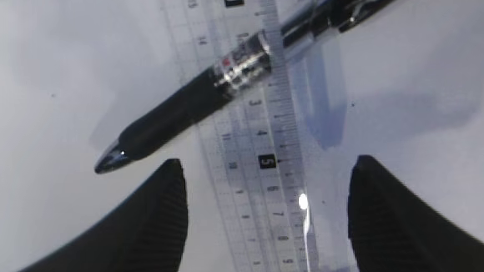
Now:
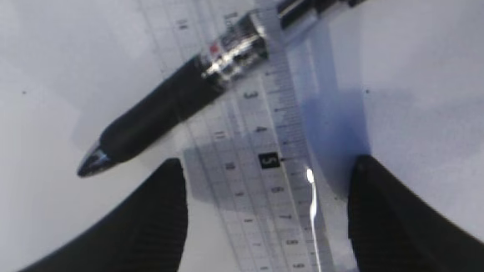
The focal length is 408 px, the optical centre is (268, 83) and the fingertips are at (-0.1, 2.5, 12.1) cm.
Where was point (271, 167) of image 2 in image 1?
[268, 168]
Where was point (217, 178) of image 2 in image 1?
[220, 176]
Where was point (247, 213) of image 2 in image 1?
[245, 210]
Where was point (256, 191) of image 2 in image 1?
[254, 189]
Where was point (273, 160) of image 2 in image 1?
[270, 161]
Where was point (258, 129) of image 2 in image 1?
[259, 133]
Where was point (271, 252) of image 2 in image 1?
[264, 247]
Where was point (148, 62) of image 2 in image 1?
[169, 71]
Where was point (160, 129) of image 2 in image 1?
[174, 131]
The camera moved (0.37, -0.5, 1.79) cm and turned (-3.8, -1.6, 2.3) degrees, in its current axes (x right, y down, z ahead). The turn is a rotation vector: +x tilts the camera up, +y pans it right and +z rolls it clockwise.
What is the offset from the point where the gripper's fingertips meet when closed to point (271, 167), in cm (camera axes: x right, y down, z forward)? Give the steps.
Same point in image 1: (268, 168)
Lens distortion: small
Without the rotation = (268, 168) rotated by (3.8, 1.6, -2.3) degrees = (282, 140)
Parallax in y = 140 - 167 = -27 px
Pixels from centre = 140 - 83 = 57 px
Depth = (focal length × move down - pixels from centre × move ahead) / parallax = (408 × (-0.5) - 57 × 1.79) / (-27) = (-204 - 102.03) / (-27) = -306.03 / (-27) = 11.3 cm
Right of the camera = (x - centre x) × depth / focal length = (271 - 268) × 11.3 / 408 = 0.1 cm
Down from the camera = (y - centre y) × depth / focal length = (167 - 83) × 11.3 / 408 = 2.3 cm
Offset = (right, down, depth) - fingertips = (0.1, 2.3, 11.3) - (-0.1, 2.5, 12.1) = (0.2, -0.2, -0.8) cm
Would closing now pinch that exact spot? yes
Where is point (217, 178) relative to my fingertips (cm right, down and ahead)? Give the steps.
Same point in image 1: (220, 176)
Lens distortion: small
Without the rotation = (220, 176) rotated by (3.8, 1.6, -2.3) degrees = (235, 149)
Parallax in y = 149 - 178 = -29 px
Pixels from centre = 149 - 83 = 66 px
Depth = (focal length × move down - pixels from centre × move ahead) / parallax = (408 × (-0.5) - 66 × 1.79) / (-29) = (-204 - 118.14) / (-29) = -322.14 / (-29) = 11.1 cm
Right of the camera = (x - centre x) × depth / focal length = (217 - 268) × 11.1 / 408 = -1.4 cm
Down from the camera = (y - centre y) × depth / focal length = (178 - 83) × 11.1 / 408 = 2.6 cm
Offset = (right, down, depth) - fingertips = (-1.4, 2.6, 11.1) - (-0.1, 2.5, 12.1) = (-1.3, 0.1, -1.0) cm
Would closing now pinch that exact spot? yes
